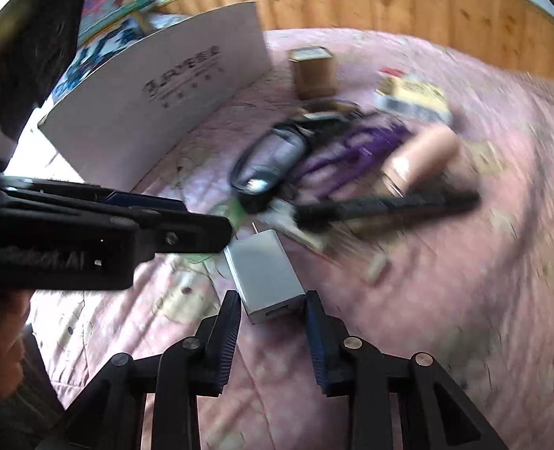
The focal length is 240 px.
Q: Farther one, point (209, 392) or the white charger block at (265, 275)?
A: white charger block at (265, 275)
Q: How far apart, point to point, are the white charger block at (265, 275) and point (162, 98) (millimetres)? Number only.
A: 203
Q: Is point (267, 74) nearer than 200 mm to the camera or not? Write 1 for yes and 0 for no.
A: 0
Q: depth from camera for point (354, 159)
(in millimetres) Number only.
A: 171
Q: Depth to point (162, 98), please. (in millimetres) Number only.
A: 198
